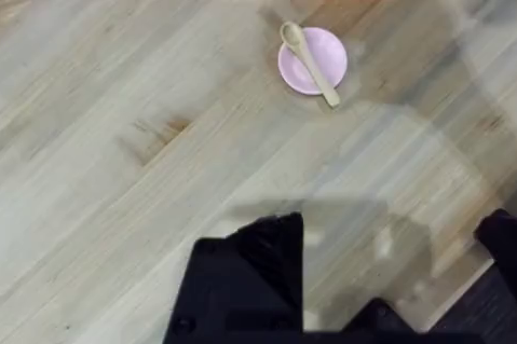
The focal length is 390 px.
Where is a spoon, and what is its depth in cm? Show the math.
Pixel: (291, 31)
Opposite edges: (286, 23), (332, 107)
Size in pixels = √((332 − 286)² + (107 − 23)²) = 96 px
Actual size ≈ 11.4 cm
Distance = focal length × actual size ÷ size in pixels = 390 × 11.4 ÷ 96 = 46.3 cm
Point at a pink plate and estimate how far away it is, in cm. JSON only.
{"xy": [325, 46], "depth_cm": 45.5}
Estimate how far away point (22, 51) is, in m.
0.443
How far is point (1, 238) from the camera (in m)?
0.428
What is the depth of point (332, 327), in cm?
44.0
